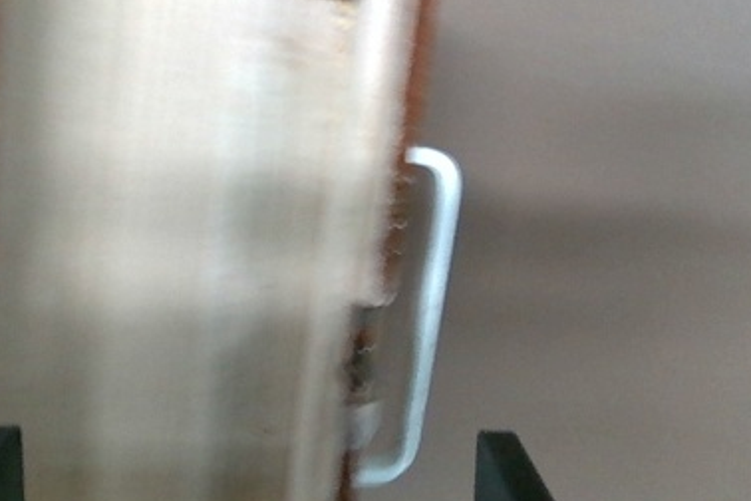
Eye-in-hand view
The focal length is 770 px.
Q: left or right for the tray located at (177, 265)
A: left
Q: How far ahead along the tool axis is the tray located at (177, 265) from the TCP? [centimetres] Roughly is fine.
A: about 21 centimeters
